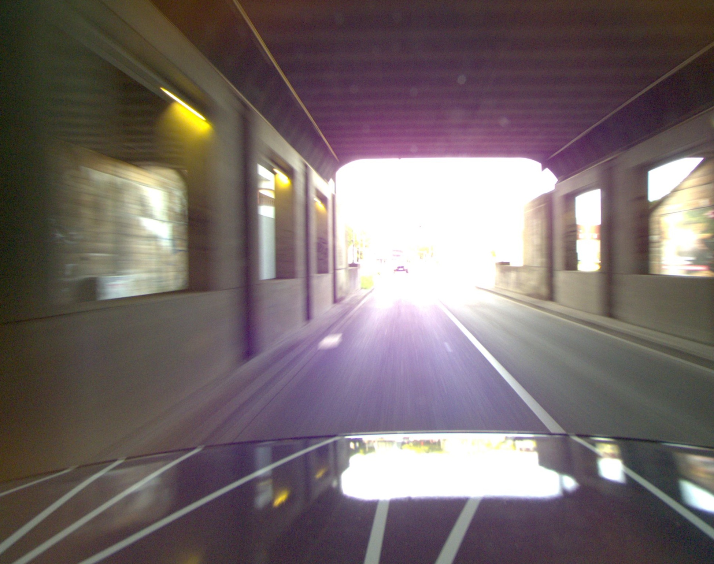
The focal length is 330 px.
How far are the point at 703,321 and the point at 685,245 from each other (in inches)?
397

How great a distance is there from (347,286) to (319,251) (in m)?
3.43

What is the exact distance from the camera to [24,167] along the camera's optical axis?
7.51ft

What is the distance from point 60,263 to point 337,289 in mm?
9440

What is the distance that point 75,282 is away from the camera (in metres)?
2.65

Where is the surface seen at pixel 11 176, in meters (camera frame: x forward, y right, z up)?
(2.23, -2.00, 0.63)

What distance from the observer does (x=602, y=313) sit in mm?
7562

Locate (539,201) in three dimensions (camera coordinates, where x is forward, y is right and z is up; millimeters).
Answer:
(11029, 6540, 2862)

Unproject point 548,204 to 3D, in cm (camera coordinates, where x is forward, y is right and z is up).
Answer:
(1027, 644, 260)

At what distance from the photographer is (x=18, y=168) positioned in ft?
7.43

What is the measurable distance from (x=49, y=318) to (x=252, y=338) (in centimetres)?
301

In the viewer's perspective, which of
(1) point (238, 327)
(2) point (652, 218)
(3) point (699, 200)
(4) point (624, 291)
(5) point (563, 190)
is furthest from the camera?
(3) point (699, 200)

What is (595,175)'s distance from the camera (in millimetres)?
7513

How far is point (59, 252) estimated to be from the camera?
8.21ft

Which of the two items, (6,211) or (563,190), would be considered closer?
(6,211)

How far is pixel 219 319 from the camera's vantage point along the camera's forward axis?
4.44 meters

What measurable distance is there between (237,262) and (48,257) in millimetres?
2728

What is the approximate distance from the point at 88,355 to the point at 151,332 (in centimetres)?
62

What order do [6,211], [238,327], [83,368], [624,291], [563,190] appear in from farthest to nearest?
[563,190] > [624,291] > [238,327] > [83,368] > [6,211]

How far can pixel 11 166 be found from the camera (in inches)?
87.9

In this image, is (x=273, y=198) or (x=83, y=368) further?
(x=273, y=198)

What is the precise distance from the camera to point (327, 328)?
8.37 metres

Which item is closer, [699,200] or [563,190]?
[563,190]
